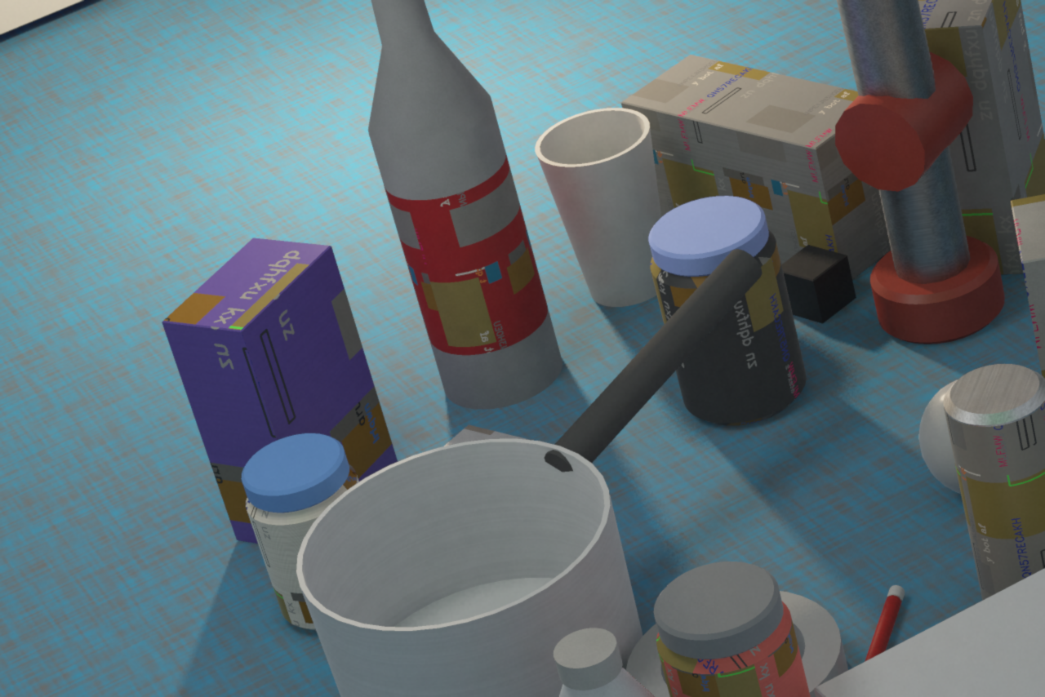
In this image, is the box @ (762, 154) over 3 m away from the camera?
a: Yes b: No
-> b: No
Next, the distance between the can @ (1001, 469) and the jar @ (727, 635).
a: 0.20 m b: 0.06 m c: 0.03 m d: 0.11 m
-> a: 0.20 m
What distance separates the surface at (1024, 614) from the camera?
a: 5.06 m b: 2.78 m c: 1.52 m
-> c: 1.52 m
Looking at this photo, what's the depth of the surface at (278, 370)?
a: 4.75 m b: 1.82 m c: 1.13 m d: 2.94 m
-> b: 1.82 m
